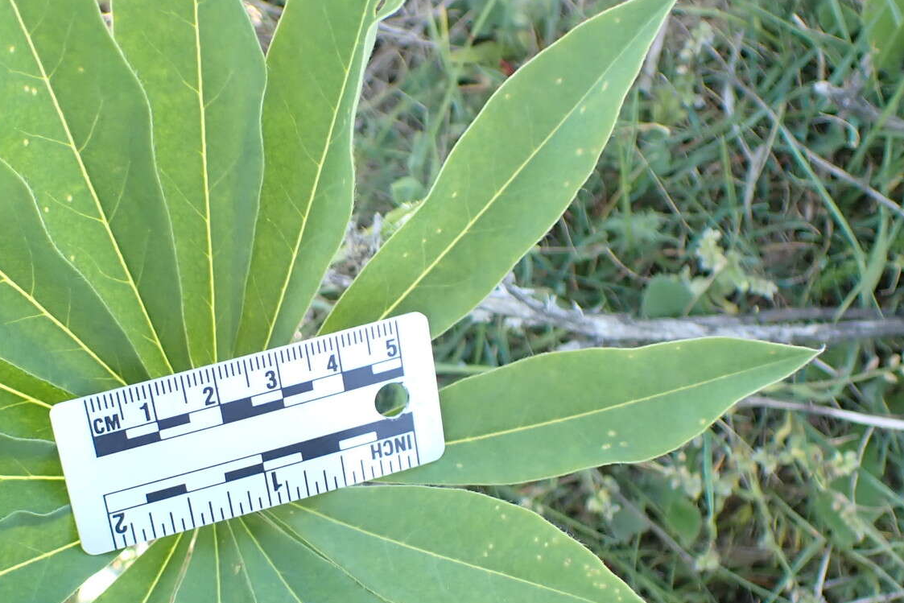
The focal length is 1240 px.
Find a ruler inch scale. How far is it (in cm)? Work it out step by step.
Position in the image: (251, 432)
Endpoints: (66, 485), (435, 379)
Span in pixels = √((435 - 66)² + (485 - 379)²) = 384 px
Actual span ≈ 6.5 cm
Distance from the camera = focal length × actual span / span in pixels = 1240 × 6.5 / 384 = 21.0 cm
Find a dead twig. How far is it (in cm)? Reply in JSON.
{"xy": [720, 328], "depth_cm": 27.4}
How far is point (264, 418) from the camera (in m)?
0.211
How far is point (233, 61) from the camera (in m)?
0.189
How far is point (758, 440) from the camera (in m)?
0.290
